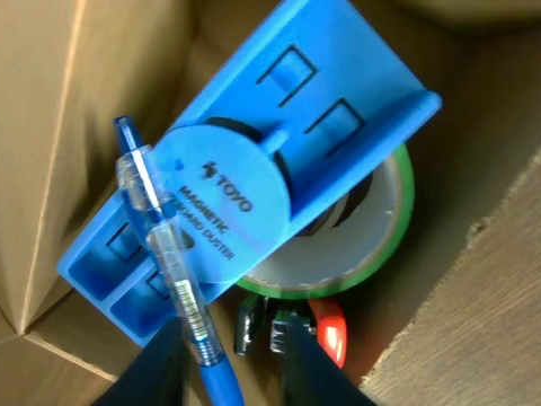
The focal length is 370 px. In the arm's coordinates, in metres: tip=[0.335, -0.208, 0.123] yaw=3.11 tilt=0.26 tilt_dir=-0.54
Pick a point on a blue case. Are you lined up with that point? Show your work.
Blue case: at (313, 102)
Spot straight below the gripper: (256, 276)
Offset right in the image: about 0.013 m
Offset up in the image: about 0.055 m
Image right, in the arm's axes = (cos(yaw), sin(yaw)) = (cos(3.11), sin(3.11)) = (-1.000, 0.032)
Image up, in the arm's axes = (-sin(yaw), cos(yaw)) = (-0.032, -1.000)
Move = offset right * image right + offset up * image up = 0.013 * (-1.000, 0.032) + 0.055 * (-0.032, -1.000) = (-0.015, -0.055) m
Target = tip + move = (0.335, -0.208) + (-0.015, -0.055) = (0.320, -0.263) m
Distance to move = sqrt((-0.015)^2 + (-0.055)^2) = 0.057 m
Lined up (within 0.02 m)? 0.057 >= 0.02, so no
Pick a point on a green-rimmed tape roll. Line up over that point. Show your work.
Green-rimmed tape roll: at (321, 263)
Spot straight below the gripper: (256, 276)
Offset right in the image: about 0.021 m
Offset up in the image: about -0.009 m (measured parallel to the ground, though from here the point appears above the landing spot)
Image right, in the arm's axes = (cos(yaw), sin(yaw)) = (cos(3.11), sin(3.11)) = (-1.000, 0.032)
Image up, in the arm's axes = (-sin(yaw), cos(yaw)) = (-0.032, -1.000)
Move = offset right * image right + offset up * image up = 0.021 * (-1.000, 0.032) + (-0.009) * (-0.032, -1.000) = (-0.021, 0.010) m
Target = tip + move = (0.335, -0.208) + (-0.021, 0.010) = (0.314, -0.198) m
Distance to move = sqrt((-0.021)^2 + 0.010^2) = 0.023 m
Lined up before moving (within 0.02 m)? 0.023 >= 0.02, so no
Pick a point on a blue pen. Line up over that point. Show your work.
Blue pen: at (153, 219)
Spot straight below the gripper: (256, 276)
Offset right in the image: about -0.032 m
Offset up in the image: about 0.021 m
Image right, in the arm's axes = (cos(yaw), sin(yaw)) = (cos(3.11), sin(3.11)) = (-1.000, 0.032)
Image up, in the arm's axes = (-sin(yaw), cos(yaw)) = (-0.032, -1.000)
Move = offset right * image right + offset up * image up = -0.032 * (-1.000, 0.032) + 0.021 * (-0.032, -1.000) = (0.031, -0.022) m
Target = tip + move = (0.335, -0.208) + (0.031, -0.022) = (0.366, -0.230) m
Distance to move = sqrt(0.031^2 + (-0.022)^2) = 0.038 m
Lined up before moving (within 0.02 m)? 0.038 >= 0.02, so no
